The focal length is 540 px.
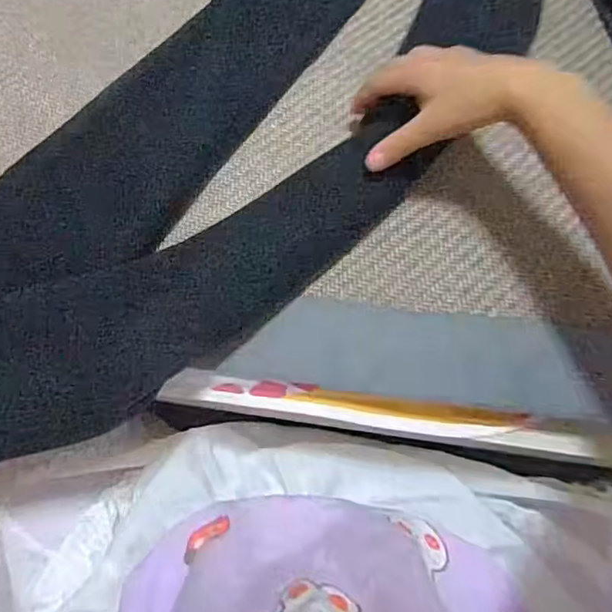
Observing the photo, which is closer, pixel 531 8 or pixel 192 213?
pixel 192 213

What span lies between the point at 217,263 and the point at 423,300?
0.468 ft

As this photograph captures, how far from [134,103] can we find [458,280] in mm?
273

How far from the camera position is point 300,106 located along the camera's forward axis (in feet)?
1.402

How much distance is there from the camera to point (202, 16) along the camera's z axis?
0.412 m

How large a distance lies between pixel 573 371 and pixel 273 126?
0.846 feet

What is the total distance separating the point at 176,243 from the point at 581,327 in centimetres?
26.8

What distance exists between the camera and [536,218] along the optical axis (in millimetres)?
421

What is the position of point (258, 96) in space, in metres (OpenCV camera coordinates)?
(-0.040, -0.173, 0.420)

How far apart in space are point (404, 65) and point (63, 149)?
0.254 metres

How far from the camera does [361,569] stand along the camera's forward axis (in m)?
0.356

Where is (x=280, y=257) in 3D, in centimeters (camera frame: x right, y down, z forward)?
(-2.2, -3.8, 38.9)

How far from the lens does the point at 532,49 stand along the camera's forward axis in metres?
0.469

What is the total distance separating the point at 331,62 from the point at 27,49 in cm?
26.7

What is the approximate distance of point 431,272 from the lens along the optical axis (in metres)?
0.408

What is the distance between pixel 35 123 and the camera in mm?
389

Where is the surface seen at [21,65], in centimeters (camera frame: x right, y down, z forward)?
(-24.5, -20.8, 39.7)

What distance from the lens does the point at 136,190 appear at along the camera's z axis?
38.0 cm

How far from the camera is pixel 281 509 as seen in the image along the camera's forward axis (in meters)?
0.423

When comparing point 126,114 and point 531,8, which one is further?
point 531,8

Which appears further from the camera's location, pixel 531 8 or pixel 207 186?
pixel 531 8
